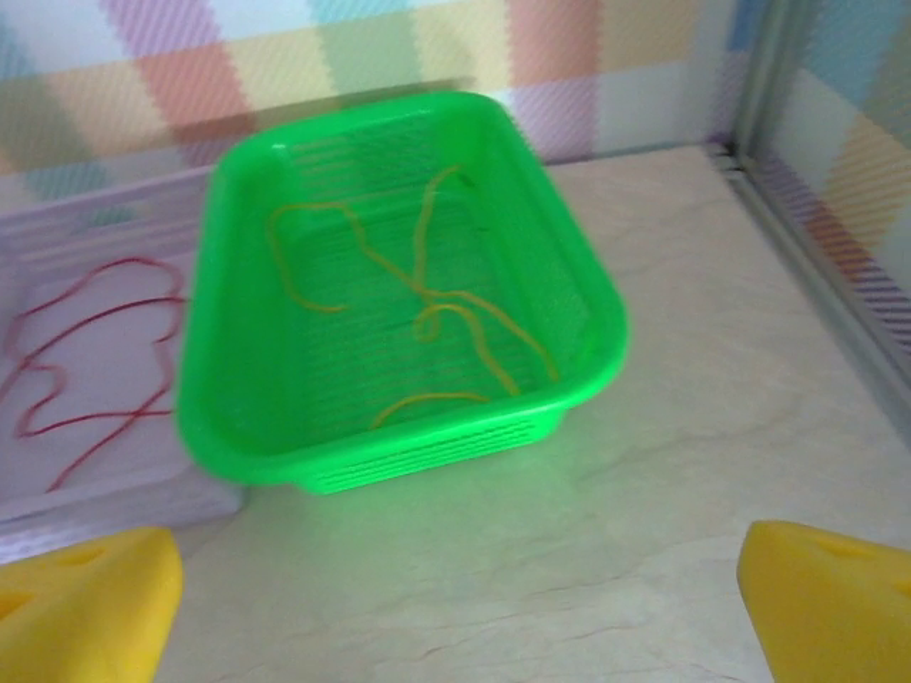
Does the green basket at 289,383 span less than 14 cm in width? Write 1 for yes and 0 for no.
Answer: 0
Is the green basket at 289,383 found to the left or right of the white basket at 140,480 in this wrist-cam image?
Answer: right
